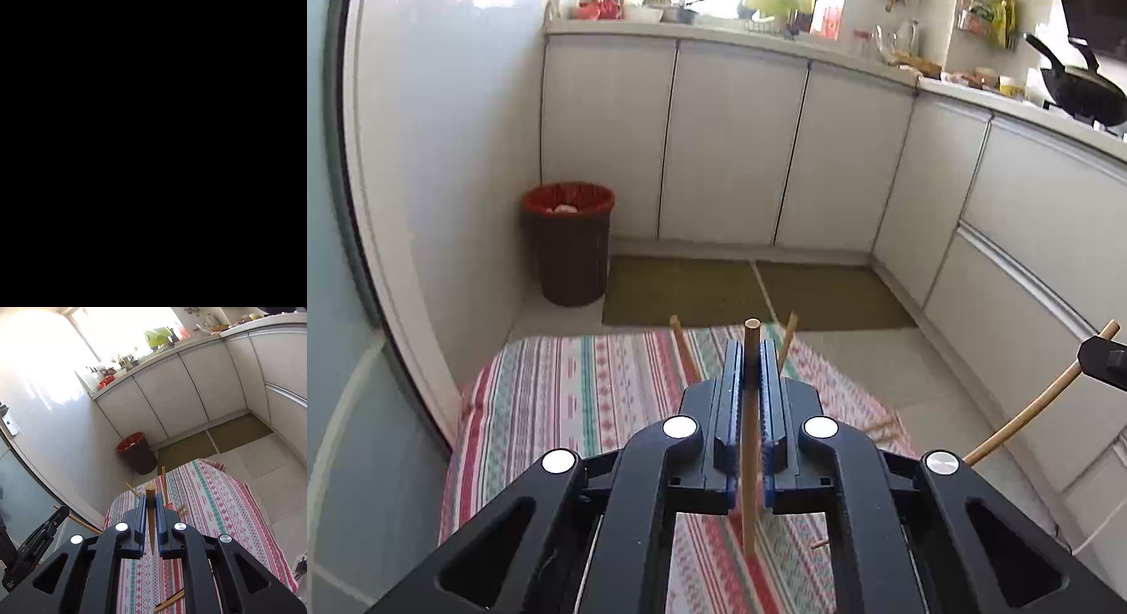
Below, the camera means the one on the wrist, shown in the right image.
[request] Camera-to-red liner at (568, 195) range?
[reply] Approximately 105.3 centimetres.
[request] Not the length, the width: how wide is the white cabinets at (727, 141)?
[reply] Close to 38.5 centimetres.
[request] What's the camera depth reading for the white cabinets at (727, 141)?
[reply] About 115.1 centimetres from the camera.
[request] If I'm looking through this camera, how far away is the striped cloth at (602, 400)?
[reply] Roughly 47.1 centimetres.
